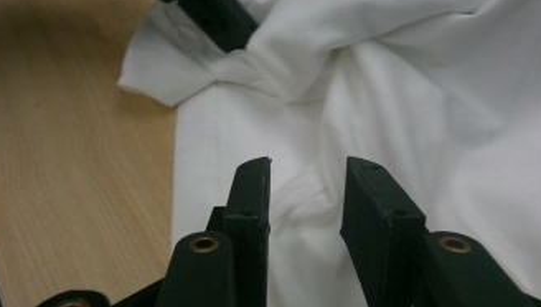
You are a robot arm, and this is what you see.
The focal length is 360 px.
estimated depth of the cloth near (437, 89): 160 mm
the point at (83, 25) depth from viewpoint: 217 mm
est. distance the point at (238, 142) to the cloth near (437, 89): 94 mm
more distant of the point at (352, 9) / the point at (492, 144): the point at (492, 144)
